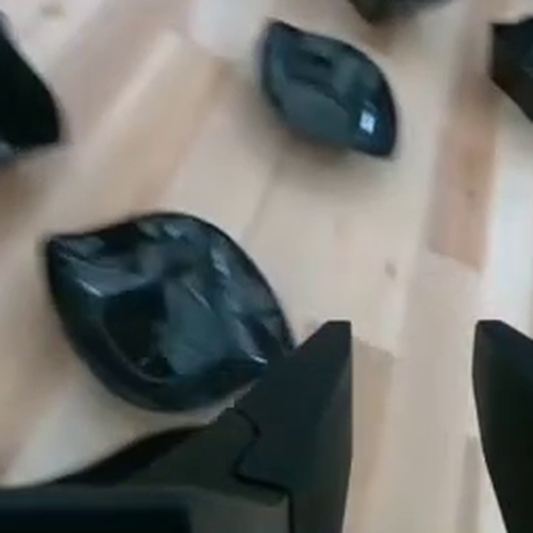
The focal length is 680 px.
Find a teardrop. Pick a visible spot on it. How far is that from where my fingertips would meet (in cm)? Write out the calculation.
Where the fingertips would meet: pixel (418, 357), depth ≈ 11.0 cm
Teardrop: pixel (166, 304), depth ≈ 27.3 cm
Ahead = object depth − fingertip depth = 27.3 − 11.0 = 16.3 cm
Right of the fingertips ≈ -8.6 cm
Down from the fingertips ≈ 0.7 cm
Straight-line distance = √(ahead² + right² + down²) = √(16.3² + (-8.6)² + 0.7²) = 18.4 cm
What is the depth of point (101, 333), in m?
0.26
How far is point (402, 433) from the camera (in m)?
0.31
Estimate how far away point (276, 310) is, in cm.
29.1
